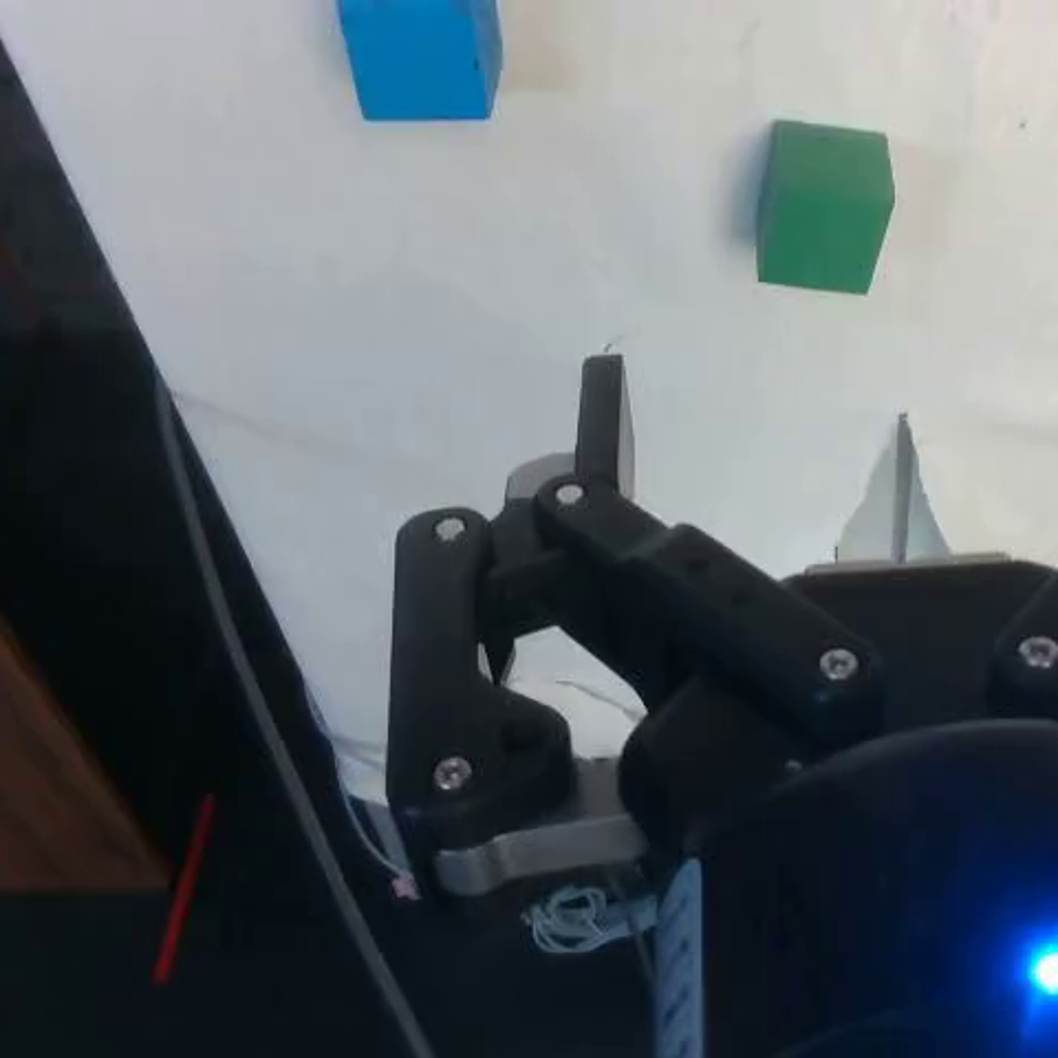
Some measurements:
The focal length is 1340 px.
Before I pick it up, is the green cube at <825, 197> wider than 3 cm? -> Yes.
